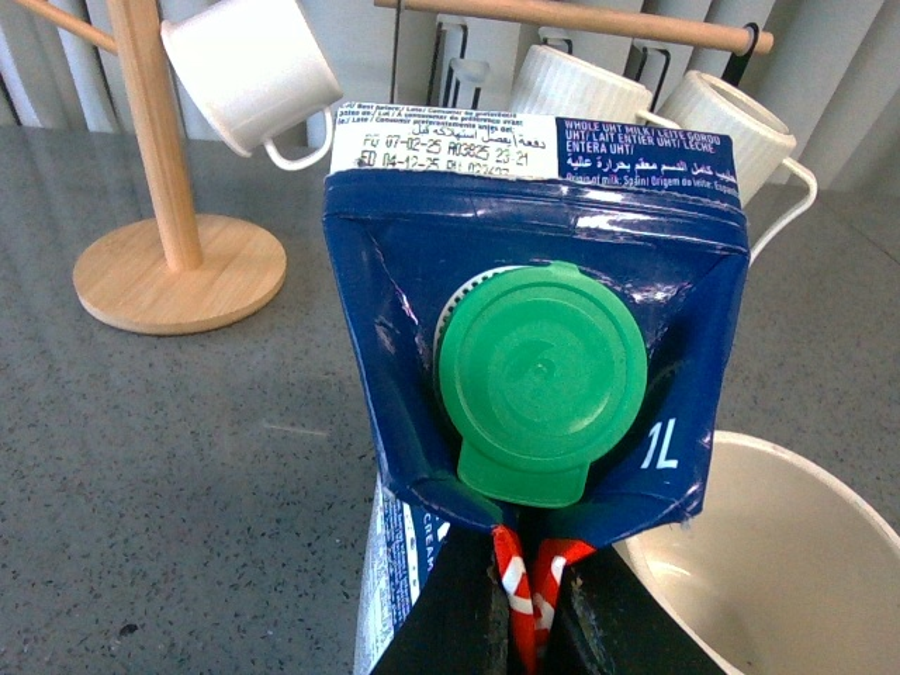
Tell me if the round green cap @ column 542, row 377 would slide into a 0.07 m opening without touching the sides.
Yes
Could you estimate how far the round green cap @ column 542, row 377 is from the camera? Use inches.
3.1 in
